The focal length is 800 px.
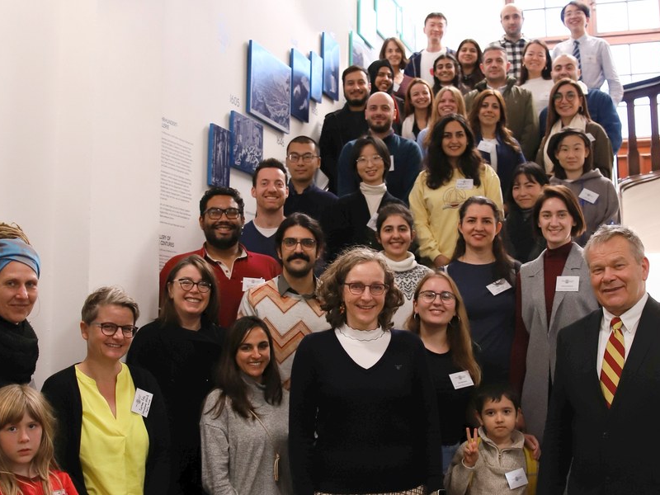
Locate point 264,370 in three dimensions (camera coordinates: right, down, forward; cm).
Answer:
(-25, 47, 308)

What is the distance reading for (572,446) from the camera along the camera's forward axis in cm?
226

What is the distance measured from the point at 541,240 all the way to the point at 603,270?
1.78 meters

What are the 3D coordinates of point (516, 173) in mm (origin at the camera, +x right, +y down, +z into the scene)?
(1006, -397, 4288)

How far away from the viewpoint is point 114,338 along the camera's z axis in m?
2.80

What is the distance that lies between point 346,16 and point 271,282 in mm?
4633

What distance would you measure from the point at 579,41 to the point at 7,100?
4968 millimetres

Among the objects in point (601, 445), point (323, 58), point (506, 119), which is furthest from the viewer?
point (323, 58)

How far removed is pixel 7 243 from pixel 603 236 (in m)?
1.92

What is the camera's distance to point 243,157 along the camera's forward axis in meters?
5.15

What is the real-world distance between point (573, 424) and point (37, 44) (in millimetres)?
2509

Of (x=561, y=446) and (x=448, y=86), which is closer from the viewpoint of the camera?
(x=561, y=446)

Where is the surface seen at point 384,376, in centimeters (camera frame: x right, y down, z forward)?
(17, 41, 255)

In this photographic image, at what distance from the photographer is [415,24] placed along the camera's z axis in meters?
9.60

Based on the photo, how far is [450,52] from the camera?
21.8 ft

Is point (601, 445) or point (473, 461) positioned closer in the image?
point (601, 445)

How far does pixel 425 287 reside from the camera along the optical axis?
3169 millimetres

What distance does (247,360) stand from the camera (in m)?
3.01

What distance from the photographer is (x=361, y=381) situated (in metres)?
2.53

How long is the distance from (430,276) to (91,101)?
1598mm

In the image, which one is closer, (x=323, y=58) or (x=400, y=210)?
(x=400, y=210)

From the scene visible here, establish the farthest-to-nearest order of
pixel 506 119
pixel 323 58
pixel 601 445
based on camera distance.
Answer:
pixel 323 58 > pixel 506 119 > pixel 601 445

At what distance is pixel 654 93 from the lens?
20.5 ft
